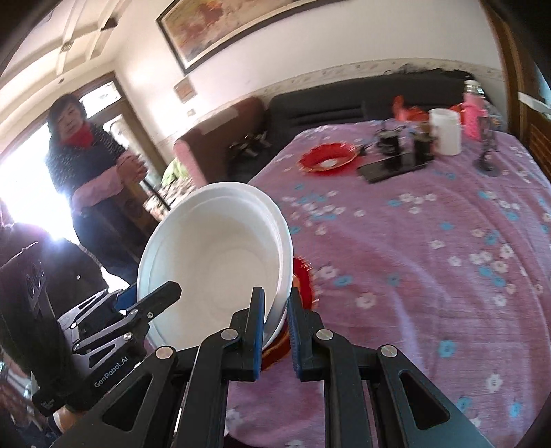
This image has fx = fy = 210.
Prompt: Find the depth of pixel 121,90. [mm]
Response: 2059

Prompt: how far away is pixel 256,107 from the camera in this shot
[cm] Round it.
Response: 167

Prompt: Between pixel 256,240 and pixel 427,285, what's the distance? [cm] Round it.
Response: 22

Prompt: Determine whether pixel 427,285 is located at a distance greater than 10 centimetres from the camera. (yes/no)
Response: yes

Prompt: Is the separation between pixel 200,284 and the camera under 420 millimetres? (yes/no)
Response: yes

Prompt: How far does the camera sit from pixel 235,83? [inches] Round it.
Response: 67

